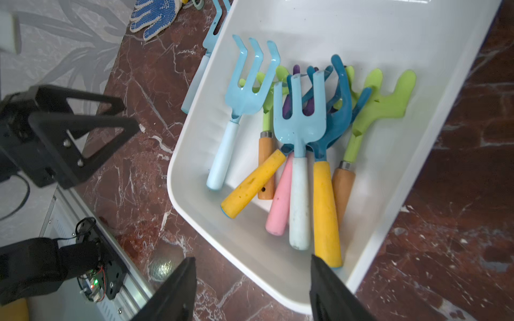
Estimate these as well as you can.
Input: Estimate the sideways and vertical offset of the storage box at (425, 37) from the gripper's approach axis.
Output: Right 19.1 cm; up 11.4 cm.
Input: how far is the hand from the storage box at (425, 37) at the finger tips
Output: roughly 28.2 cm
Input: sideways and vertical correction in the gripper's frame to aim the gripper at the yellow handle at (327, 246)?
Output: Right 7.5 cm; down 6.2 cm.
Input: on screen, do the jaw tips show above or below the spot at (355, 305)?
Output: Above.
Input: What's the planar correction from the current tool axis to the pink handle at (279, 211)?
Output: Right 3.4 cm; down 6.5 cm.
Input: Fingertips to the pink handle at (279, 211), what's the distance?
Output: approx 13.6 cm
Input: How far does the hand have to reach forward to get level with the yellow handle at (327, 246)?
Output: 6.3 cm.
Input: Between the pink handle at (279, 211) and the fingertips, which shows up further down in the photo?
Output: The fingertips.
